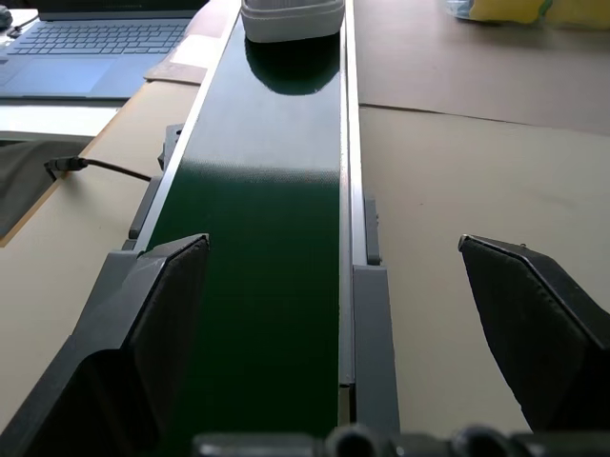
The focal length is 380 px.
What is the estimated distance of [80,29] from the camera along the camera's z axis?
0.62 metres

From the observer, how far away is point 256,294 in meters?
0.15

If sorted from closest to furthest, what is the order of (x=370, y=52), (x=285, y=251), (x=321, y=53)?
(x=285, y=251), (x=321, y=53), (x=370, y=52)

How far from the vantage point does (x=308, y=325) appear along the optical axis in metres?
0.14

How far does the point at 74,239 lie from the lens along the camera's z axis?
9.52 inches

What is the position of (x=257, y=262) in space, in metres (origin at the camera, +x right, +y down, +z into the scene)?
(-0.020, 0.014, 0.161)

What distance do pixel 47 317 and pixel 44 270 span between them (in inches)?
1.39

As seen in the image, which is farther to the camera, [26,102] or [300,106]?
[26,102]

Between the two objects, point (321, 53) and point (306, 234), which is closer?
point (306, 234)

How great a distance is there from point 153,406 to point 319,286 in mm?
93

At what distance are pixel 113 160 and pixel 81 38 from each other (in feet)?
1.51

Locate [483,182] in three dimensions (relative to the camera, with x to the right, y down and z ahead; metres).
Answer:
(0.126, -0.034, 0.262)

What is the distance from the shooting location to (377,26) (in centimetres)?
41.7

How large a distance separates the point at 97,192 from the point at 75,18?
57.5 cm

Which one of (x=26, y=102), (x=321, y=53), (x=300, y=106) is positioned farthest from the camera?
(x=26, y=102)

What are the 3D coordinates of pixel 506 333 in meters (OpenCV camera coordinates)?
(0.044, 0.022, 0.081)

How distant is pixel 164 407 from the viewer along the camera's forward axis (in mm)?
69

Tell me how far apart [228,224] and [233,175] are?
0.03 m

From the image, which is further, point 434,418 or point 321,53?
point 321,53

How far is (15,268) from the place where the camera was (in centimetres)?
23.0

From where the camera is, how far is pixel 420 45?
387 mm

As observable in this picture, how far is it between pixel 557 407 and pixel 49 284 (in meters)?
0.25

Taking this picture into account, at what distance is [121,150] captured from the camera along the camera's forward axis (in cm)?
29.1
